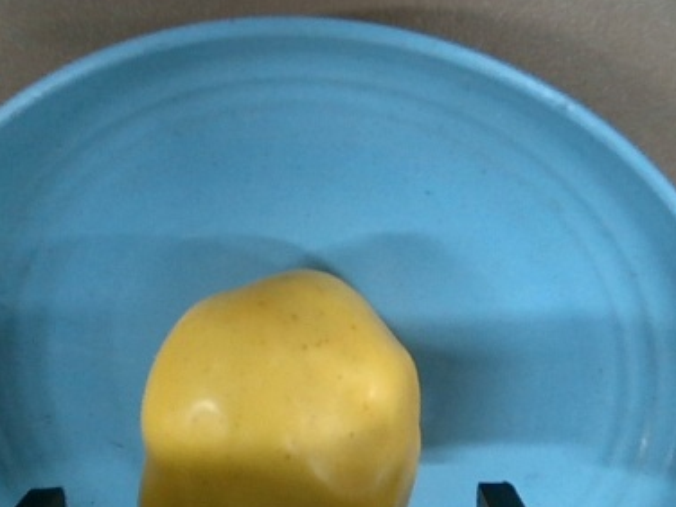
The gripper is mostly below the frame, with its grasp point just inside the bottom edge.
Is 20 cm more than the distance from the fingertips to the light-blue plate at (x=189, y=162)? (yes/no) yes
